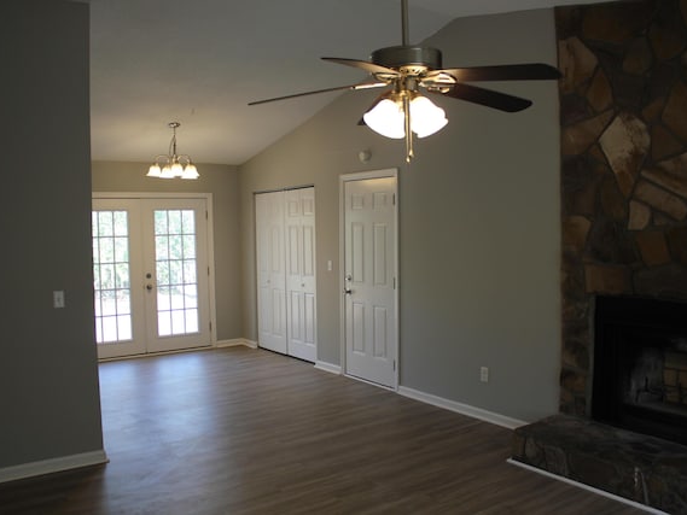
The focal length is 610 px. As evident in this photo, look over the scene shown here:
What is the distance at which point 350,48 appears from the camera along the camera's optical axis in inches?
202

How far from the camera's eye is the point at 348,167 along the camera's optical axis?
6.26 meters

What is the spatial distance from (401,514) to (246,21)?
3.40m

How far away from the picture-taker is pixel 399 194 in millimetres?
5623

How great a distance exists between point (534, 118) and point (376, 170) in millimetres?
1783

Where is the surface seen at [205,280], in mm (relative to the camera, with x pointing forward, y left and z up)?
(8025, 1808, -301)

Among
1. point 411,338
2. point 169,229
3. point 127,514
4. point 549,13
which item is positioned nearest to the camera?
point 127,514

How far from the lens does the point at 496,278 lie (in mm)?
4798

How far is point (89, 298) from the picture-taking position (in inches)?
160

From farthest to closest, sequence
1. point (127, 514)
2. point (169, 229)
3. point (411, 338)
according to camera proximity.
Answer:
point (169, 229) > point (411, 338) > point (127, 514)

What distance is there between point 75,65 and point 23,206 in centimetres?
98

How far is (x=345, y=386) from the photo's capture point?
6.02 meters

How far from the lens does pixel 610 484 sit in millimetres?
3530

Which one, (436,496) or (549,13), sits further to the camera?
(549,13)

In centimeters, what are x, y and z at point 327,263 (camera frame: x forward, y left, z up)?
(665, 17, -7)

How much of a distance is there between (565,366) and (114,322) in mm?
5302

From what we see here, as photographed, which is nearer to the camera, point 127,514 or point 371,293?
point 127,514

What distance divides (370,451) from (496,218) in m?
2.00

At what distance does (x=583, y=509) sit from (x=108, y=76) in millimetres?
4543

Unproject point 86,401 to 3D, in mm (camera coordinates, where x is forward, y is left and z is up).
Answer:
(4062, 1715, -958)

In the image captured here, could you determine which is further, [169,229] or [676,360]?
[169,229]

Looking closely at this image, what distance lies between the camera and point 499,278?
188 inches

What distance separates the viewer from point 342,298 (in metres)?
6.41
